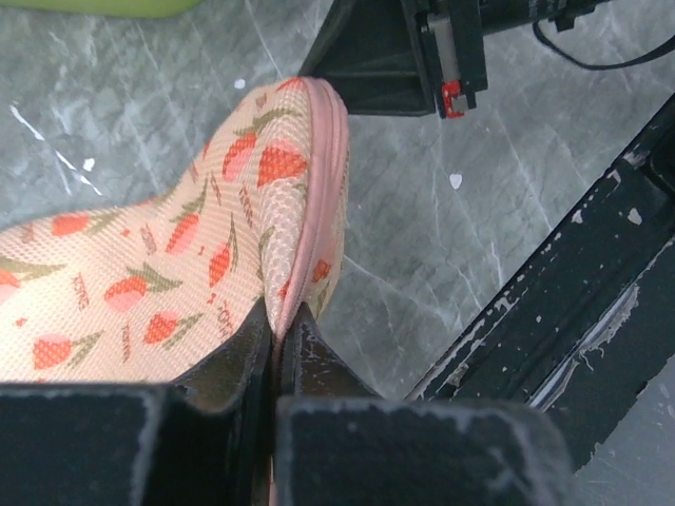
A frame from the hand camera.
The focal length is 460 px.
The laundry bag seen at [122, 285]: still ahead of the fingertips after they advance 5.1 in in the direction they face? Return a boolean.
false
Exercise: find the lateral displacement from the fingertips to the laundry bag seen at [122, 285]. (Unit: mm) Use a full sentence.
The arm's lateral step to align the jaws with the laundry bag seen at [122, 285] is 98 mm to the left.
